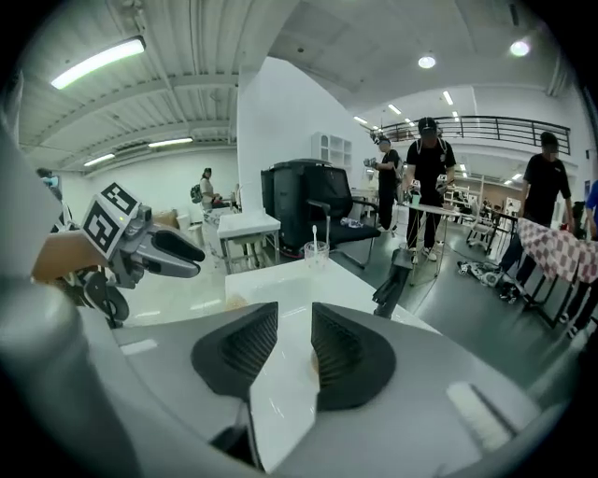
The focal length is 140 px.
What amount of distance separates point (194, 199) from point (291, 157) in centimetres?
228.2

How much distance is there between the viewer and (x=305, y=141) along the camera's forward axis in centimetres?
234.8

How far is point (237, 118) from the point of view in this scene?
52.71 inches

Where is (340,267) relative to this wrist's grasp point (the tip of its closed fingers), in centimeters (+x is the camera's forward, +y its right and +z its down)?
(39.6, 17.3, 7.0)

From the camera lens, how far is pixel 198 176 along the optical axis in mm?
3843

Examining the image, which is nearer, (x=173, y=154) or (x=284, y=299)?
(x=284, y=299)

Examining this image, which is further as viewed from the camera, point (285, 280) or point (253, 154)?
point (253, 154)

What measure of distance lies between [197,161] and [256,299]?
5126mm

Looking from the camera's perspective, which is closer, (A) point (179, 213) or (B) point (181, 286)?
(B) point (181, 286)

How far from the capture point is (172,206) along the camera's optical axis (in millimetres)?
3728

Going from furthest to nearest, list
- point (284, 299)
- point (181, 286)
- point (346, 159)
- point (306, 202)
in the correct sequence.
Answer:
point (346, 159)
point (181, 286)
point (306, 202)
point (284, 299)

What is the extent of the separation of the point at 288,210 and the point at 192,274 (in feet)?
4.246

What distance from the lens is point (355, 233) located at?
99.3cm

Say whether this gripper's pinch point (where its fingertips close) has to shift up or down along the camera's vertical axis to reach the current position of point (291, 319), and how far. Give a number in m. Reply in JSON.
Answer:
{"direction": "down", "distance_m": 0.159}

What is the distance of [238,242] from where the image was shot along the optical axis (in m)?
1.059

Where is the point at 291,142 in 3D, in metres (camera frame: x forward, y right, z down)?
(2.244, -0.065, -1.628)

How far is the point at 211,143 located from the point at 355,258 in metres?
4.903

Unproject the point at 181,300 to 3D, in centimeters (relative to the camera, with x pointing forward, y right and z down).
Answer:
(127.0, -130.1, 75.5)

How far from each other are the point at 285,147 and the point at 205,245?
2567 mm

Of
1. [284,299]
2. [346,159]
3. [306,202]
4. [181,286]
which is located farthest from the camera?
[346,159]

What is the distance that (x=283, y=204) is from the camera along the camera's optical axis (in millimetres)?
1485

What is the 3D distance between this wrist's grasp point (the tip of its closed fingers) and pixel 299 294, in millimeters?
317

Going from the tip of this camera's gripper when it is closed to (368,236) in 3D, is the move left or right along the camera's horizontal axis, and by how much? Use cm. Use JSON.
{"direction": "right", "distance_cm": 57.0}

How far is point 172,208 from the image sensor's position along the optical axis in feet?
12.276

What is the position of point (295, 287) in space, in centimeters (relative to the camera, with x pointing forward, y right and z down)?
(42.8, 0.0, 16.6)

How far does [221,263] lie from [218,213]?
761mm

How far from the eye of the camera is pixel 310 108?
2207 millimetres
